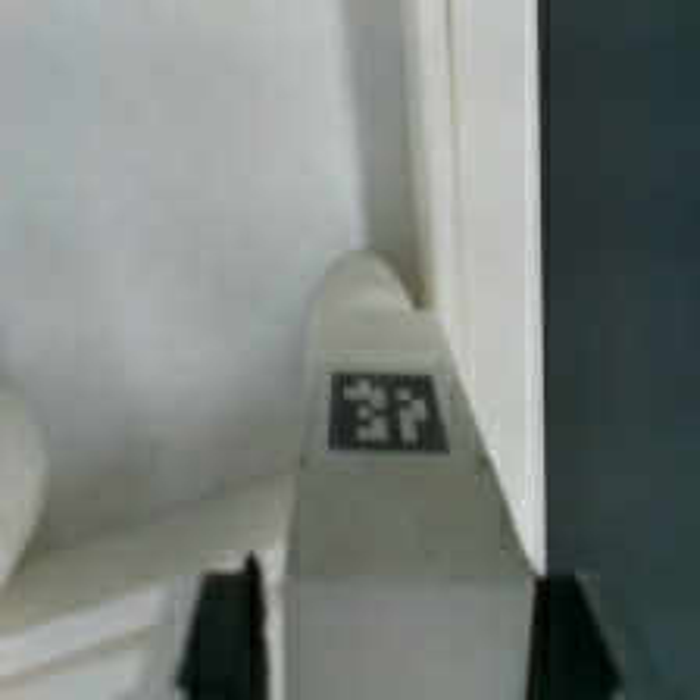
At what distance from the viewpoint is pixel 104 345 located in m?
0.149

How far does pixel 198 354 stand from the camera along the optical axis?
0.152m

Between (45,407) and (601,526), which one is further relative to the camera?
(601,526)

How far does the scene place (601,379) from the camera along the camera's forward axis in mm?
167

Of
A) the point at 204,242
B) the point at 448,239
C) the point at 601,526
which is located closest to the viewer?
the point at 448,239

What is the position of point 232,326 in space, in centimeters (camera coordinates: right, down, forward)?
(-3.7, -0.3, 15.1)

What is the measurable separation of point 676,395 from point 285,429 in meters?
0.133

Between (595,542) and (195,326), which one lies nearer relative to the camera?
(195,326)

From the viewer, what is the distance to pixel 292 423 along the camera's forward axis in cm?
15.8

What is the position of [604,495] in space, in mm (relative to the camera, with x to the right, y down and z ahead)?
(88, 30, 174)

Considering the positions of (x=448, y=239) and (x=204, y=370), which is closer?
(x=448, y=239)

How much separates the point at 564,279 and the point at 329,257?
76 millimetres

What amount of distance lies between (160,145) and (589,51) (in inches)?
4.98

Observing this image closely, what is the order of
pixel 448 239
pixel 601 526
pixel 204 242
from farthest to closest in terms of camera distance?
pixel 601 526, pixel 204 242, pixel 448 239

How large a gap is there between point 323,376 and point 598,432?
0.398 ft

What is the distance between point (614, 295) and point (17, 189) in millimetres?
182

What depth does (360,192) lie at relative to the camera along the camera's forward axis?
0.148 metres

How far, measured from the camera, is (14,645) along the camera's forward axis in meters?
0.134

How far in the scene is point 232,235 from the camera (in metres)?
0.147

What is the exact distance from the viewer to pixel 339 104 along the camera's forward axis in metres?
0.143

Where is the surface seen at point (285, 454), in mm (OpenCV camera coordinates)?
(-22, 20, 160)

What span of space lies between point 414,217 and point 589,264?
0.058 m

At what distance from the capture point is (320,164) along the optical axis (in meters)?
0.145
